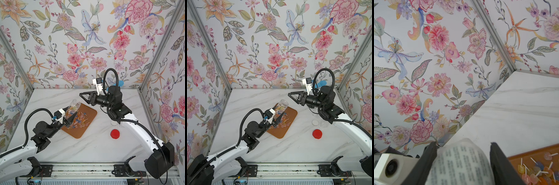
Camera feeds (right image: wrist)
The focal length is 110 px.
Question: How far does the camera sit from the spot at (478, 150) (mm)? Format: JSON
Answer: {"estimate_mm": 90}

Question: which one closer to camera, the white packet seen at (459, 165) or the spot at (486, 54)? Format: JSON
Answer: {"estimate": "white packet seen at (459, 165)"}

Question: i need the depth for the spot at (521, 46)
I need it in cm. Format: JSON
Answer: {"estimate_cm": 65.1}

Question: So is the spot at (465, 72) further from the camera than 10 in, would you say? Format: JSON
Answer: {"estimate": true}

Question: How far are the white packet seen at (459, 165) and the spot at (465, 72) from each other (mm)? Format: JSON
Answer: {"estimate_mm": 700}

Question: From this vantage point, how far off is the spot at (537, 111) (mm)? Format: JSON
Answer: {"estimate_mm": 515}

